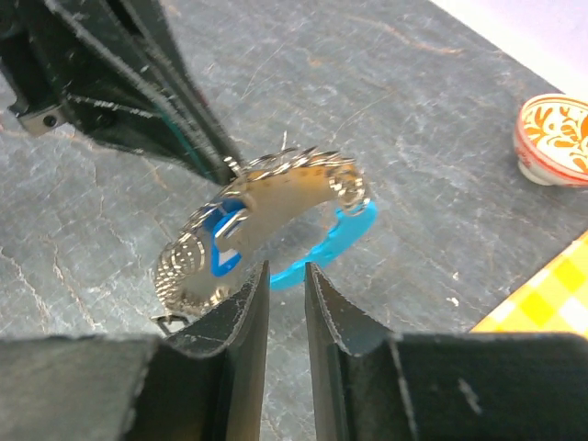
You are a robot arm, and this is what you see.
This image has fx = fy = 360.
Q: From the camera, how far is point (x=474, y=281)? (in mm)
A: 333 mm
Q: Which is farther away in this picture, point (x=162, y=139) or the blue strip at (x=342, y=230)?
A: The blue strip at (x=342, y=230)
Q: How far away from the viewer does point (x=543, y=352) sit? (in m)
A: 0.033 m
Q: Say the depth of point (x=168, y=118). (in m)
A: 0.143 m
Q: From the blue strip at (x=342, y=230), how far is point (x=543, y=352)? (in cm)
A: 18.4 cm
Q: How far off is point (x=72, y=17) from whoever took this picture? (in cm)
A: 12.4 cm
